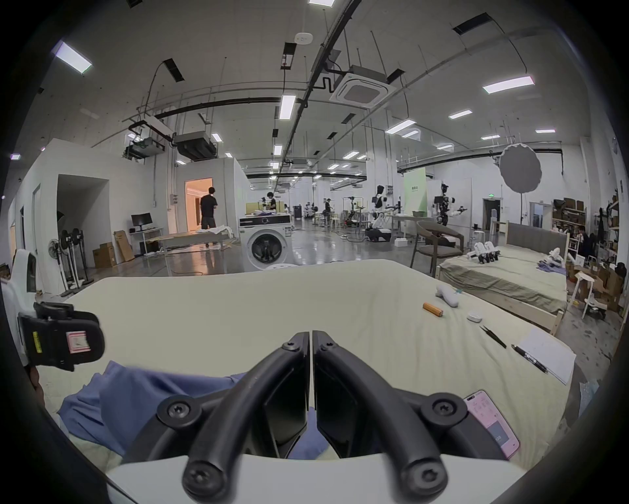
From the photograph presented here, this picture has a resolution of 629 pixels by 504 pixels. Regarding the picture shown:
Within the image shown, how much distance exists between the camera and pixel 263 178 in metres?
7.51

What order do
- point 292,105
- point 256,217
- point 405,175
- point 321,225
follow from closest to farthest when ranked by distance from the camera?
1. point 256,217
2. point 292,105
3. point 405,175
4. point 321,225

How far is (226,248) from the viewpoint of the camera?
4.98 m

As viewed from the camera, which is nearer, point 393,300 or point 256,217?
point 393,300

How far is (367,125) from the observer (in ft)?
20.78

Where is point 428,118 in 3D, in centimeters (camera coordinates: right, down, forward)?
(502.5, -590.1, 579.7)

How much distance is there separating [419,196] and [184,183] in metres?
8.01

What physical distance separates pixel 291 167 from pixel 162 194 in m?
5.41

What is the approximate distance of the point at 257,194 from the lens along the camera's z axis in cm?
748.4

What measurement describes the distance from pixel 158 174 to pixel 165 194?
0.84m

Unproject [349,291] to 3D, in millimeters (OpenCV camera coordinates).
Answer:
(134, 148, 696)

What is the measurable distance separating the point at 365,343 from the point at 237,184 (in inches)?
291.64

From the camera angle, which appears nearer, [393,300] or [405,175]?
[393,300]

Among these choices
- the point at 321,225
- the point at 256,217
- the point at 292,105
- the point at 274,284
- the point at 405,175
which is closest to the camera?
the point at 274,284

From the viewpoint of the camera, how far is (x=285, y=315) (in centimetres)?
54.6

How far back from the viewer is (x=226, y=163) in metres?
5.95

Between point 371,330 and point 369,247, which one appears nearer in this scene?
point 371,330

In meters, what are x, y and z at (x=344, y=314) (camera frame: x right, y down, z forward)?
(0.090, 0.187, 0.534)

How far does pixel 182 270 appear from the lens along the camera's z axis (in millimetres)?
2895

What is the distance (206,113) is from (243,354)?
339.04 inches

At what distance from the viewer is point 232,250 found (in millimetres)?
4656

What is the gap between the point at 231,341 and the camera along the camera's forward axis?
411 millimetres

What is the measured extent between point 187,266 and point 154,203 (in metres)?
3.93
